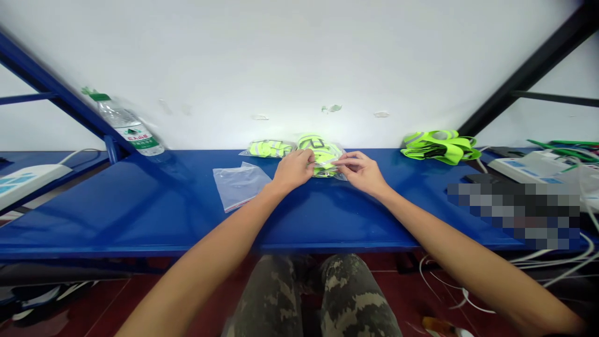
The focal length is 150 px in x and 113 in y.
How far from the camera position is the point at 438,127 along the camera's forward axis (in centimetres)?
49.5

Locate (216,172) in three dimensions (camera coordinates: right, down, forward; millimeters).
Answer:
(-224, 12, 400)

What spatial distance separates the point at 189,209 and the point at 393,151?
86.4 centimetres

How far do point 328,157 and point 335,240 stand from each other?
0.763 ft

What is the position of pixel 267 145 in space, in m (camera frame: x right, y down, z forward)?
(-0.096, -0.098, 0.455)

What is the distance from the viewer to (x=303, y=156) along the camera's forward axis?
305mm

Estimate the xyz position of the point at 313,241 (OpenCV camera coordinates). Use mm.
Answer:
(28, 187, 286)

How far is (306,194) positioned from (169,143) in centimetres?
56.6

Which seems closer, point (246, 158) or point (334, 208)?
point (334, 208)

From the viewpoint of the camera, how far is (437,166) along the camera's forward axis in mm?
493

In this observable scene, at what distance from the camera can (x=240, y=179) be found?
391mm

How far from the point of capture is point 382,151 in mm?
590

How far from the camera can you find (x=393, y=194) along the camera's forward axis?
0.270 m

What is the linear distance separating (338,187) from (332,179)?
3.0 cm

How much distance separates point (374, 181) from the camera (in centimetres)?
27.9

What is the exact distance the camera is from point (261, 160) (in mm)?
499

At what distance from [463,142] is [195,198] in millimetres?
974

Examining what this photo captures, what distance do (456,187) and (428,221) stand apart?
0.666ft

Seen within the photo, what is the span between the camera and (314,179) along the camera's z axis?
38.1 cm
